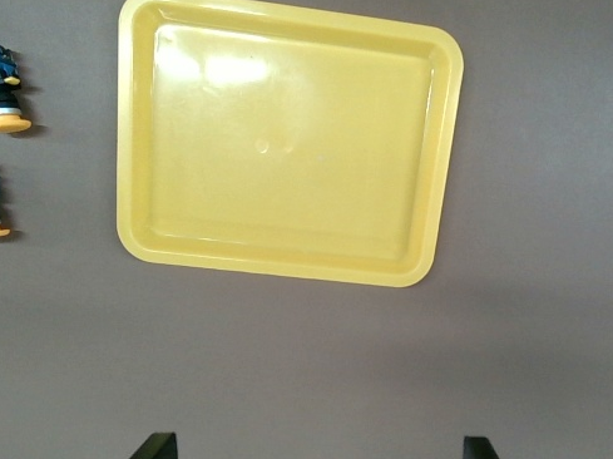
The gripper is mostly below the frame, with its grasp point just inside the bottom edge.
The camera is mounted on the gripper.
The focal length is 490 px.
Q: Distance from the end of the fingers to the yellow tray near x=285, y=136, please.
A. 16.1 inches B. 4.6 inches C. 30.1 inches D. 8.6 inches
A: A
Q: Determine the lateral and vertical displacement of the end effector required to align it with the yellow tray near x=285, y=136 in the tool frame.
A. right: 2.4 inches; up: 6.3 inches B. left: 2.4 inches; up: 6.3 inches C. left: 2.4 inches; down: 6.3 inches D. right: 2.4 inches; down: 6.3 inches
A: B
